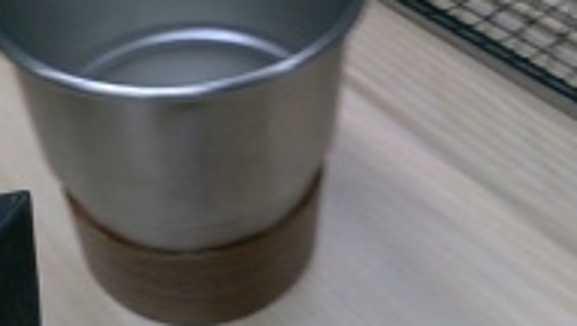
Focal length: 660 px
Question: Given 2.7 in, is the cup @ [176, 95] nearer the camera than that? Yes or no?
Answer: No.

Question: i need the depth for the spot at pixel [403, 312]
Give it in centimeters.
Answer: ~17.9 cm.

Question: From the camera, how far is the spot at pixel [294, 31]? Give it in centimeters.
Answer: ~17.1 cm.

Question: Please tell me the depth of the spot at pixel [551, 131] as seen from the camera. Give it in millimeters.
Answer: ~231 mm.

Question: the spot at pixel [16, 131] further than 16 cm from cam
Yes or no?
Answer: Yes.

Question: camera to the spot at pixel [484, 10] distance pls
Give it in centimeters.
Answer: ~27.6 cm.

